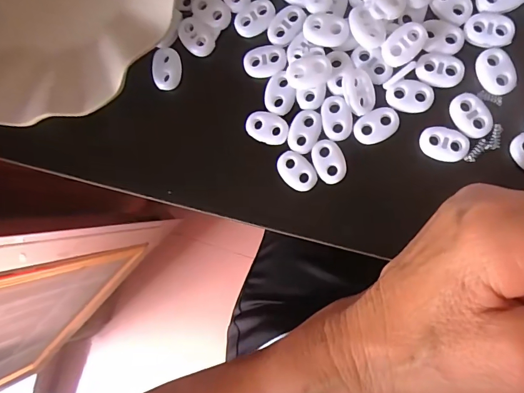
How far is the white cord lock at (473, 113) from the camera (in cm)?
18.9
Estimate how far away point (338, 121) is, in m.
0.198
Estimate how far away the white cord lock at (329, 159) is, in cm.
19.8
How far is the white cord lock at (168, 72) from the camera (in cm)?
21.8
